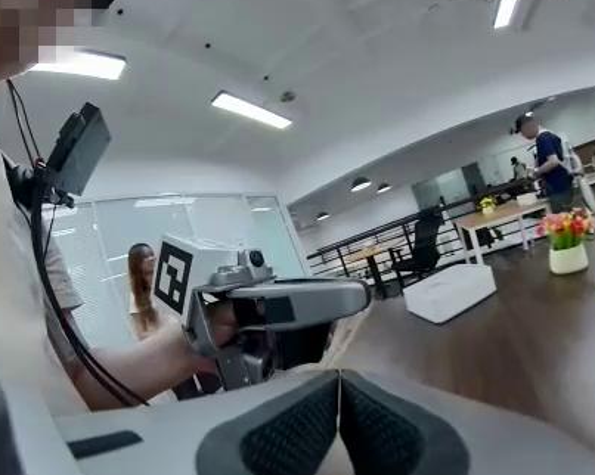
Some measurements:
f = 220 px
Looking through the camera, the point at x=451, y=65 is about 2.81 m away.
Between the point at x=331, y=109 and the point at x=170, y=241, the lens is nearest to the point at x=170, y=241.
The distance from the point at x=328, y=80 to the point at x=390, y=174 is 2.94 m.
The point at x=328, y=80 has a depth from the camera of 3.53 m.
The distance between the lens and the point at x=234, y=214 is 3.72 m.
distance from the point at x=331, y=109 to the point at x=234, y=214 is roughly 2.69 m
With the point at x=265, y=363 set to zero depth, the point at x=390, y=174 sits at 5.27 m.
